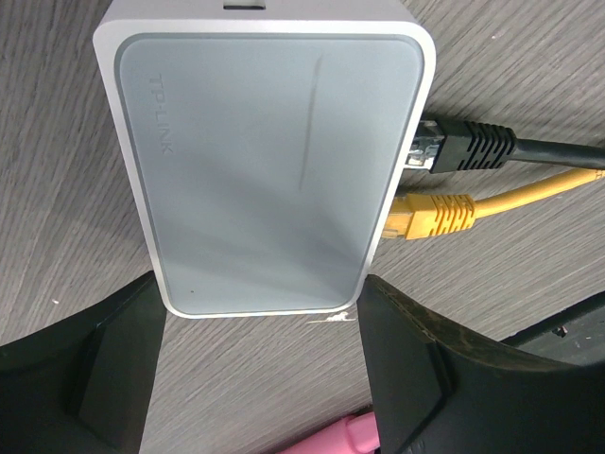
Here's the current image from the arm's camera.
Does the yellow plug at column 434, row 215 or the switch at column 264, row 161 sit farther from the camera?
yellow plug
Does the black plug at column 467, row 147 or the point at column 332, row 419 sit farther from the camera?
point at column 332, row 419
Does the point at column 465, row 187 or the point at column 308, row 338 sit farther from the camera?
point at column 308, row 338
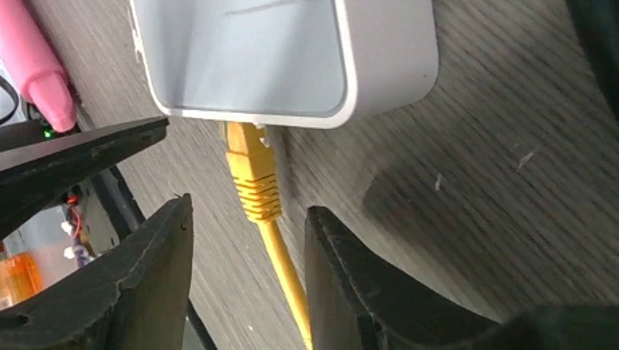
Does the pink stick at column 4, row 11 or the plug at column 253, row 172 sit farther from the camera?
pink stick
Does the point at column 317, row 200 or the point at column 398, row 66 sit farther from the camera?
point at column 317, row 200
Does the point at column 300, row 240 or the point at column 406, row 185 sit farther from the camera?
point at column 300, row 240
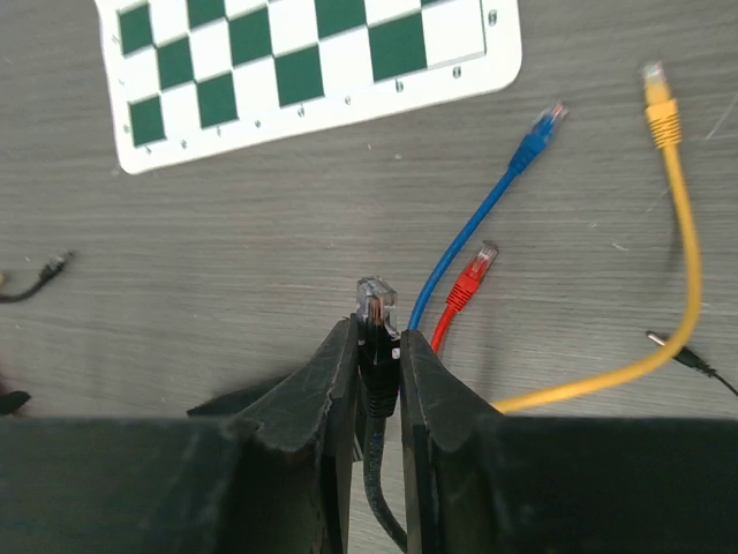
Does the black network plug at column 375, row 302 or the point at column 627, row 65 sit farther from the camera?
point at column 627, row 65
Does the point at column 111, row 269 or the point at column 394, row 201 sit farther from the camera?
point at column 111, row 269
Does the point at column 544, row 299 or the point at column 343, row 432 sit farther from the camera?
point at column 544, row 299
